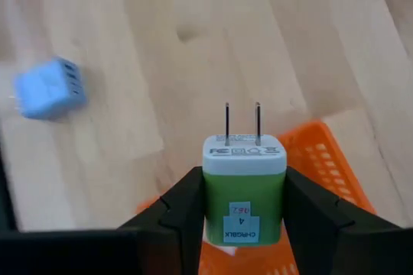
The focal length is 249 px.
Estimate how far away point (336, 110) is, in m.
0.22
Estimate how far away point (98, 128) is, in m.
0.26
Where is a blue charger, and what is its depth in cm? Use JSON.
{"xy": [50, 89], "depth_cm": 23.8}
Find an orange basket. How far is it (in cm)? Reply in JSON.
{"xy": [331, 165], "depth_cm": 20.3}
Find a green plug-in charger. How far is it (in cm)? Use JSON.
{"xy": [244, 196], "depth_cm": 8.9}
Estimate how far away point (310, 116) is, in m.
0.22
